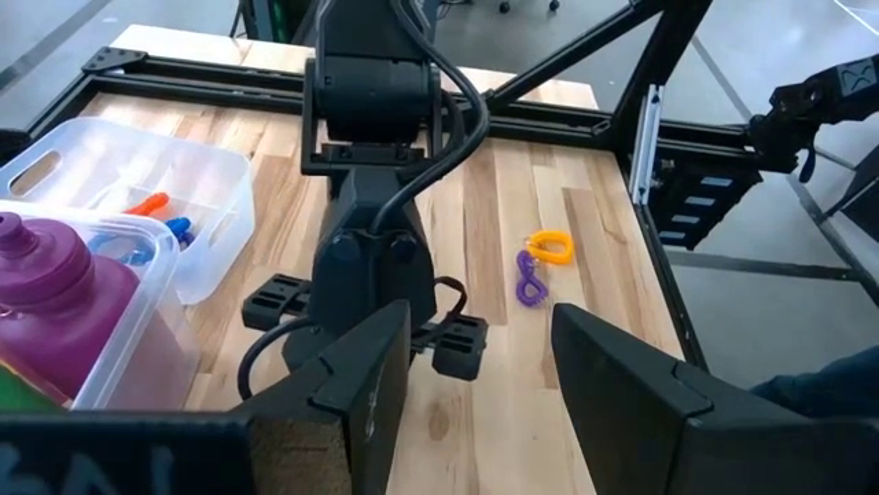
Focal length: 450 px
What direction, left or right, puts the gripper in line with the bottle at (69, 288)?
Left.
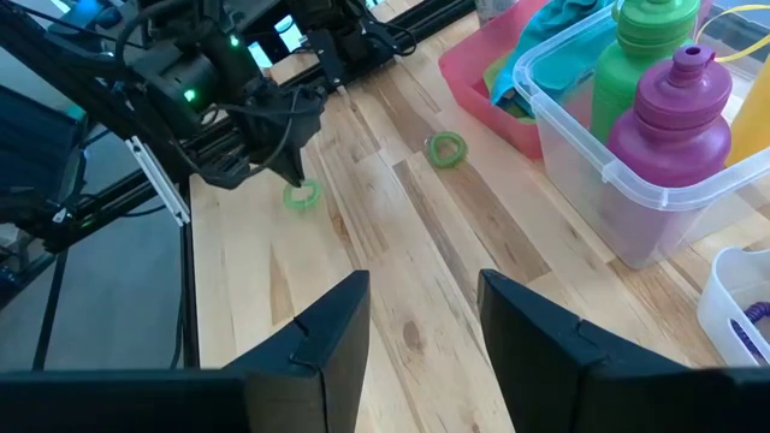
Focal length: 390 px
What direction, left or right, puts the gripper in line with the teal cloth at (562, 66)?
Right.
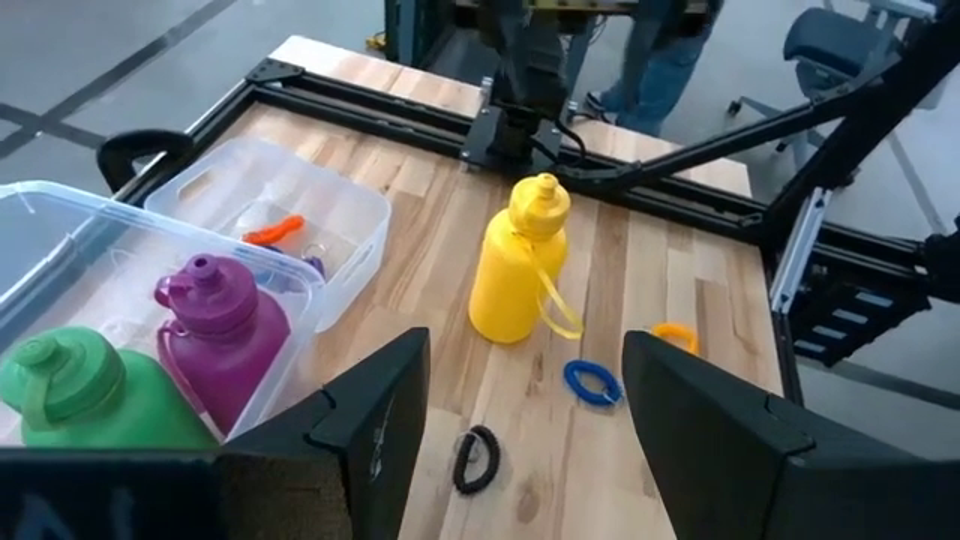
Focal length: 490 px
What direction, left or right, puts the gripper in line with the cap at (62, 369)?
Left.
